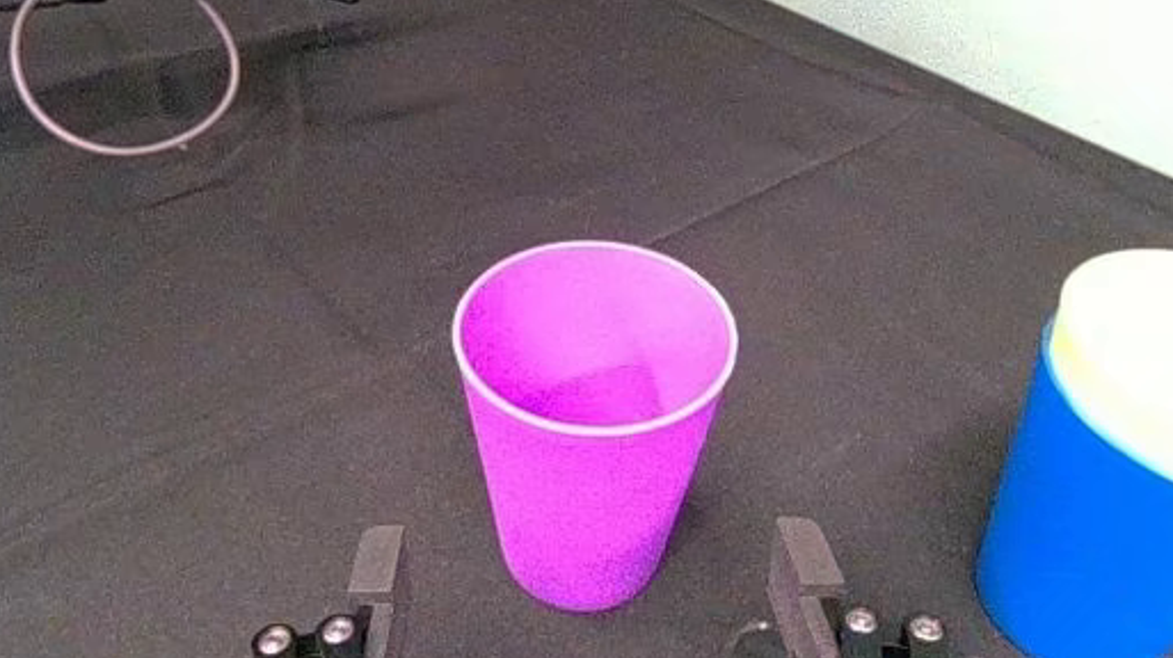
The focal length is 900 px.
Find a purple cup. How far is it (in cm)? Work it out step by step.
Location: (593, 343)
Endpoints: (508, 568), (630, 245)
Size in pixels = √((630 - 508)² + (568 - 245)²) = 345 px
True size ≈ 9.0 cm
Distance = focal length × true size / size in pixels = 900 × 9.0 / 345 = 23.5 cm
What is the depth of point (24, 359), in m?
0.310
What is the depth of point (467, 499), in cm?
26.5
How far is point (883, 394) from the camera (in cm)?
29.9
